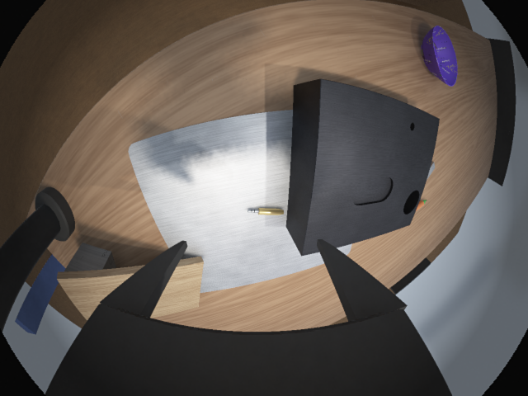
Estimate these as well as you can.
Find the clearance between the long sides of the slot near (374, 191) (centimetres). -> 3.3
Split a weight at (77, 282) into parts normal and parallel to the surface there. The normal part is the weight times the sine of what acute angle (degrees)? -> 66
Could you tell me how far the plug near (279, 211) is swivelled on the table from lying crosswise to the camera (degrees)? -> 10
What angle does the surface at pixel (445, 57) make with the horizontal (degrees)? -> 57
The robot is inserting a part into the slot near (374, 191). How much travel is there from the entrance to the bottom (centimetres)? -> 0.4
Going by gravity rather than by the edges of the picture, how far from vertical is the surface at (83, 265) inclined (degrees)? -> 0
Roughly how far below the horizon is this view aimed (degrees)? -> 60
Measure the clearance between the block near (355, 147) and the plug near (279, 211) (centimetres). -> 0.7
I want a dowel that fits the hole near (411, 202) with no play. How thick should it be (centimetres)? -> 4.2
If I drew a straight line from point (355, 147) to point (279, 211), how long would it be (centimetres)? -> 12.1
